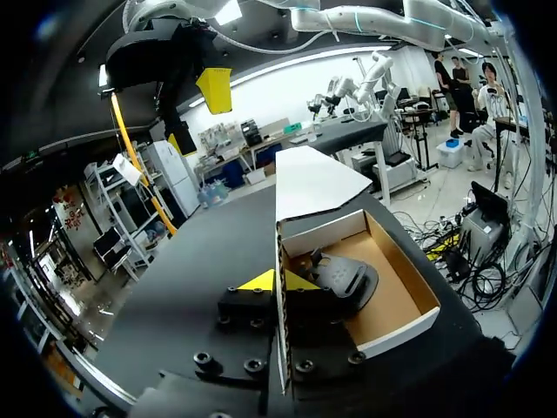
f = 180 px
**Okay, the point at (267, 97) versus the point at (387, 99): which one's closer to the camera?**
The point at (387, 99).

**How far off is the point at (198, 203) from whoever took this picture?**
4.29 metres.

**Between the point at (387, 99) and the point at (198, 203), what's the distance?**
4.37 metres.

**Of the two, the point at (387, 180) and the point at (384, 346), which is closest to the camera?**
The point at (384, 346).

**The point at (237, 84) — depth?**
4.04 metres.

